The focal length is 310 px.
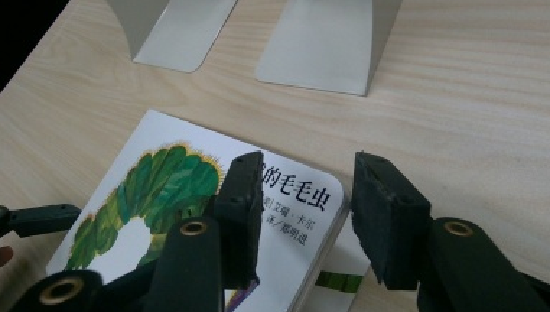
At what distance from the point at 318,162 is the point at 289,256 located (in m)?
0.062

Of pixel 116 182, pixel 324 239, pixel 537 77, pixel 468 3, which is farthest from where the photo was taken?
pixel 116 182

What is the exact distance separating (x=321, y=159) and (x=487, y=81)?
9.4cm

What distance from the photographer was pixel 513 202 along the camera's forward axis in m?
0.133

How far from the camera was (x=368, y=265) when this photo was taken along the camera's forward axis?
5.80 inches

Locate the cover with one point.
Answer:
[192,192]

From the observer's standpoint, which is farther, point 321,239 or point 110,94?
point 110,94

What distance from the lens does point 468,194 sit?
5.57 inches

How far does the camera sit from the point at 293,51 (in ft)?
0.713

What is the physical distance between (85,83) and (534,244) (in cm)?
36.6

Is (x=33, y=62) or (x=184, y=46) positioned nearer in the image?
(x=184, y=46)

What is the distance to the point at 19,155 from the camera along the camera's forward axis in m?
0.316

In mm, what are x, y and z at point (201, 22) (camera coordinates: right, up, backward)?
(-64, 116, -273)

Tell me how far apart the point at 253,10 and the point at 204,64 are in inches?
2.31

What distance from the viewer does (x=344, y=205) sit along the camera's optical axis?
0.134m

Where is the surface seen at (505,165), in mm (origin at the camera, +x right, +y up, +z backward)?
(105, -4, -140)

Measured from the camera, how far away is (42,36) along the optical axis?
0.439 metres

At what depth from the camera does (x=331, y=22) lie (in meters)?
0.213
